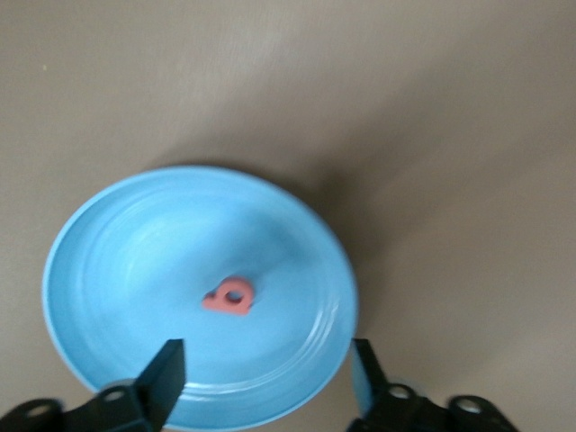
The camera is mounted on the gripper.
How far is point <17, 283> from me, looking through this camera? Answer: 23.7 cm from the camera.
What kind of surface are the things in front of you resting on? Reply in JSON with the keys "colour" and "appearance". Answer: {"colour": "greyish beige", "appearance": "plain and smooth"}
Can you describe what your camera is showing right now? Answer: A round blue plate with a small pinkish-red piece with a hole in it sits on a plain greyish-beige surface, with two black gripper fingers at the bottom of the view.
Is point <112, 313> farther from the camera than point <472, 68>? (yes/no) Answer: Yes.
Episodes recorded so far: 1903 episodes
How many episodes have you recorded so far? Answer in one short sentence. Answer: I have recorded 1903 episodes so far.
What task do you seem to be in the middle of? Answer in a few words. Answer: Handling a plate with a small object on it
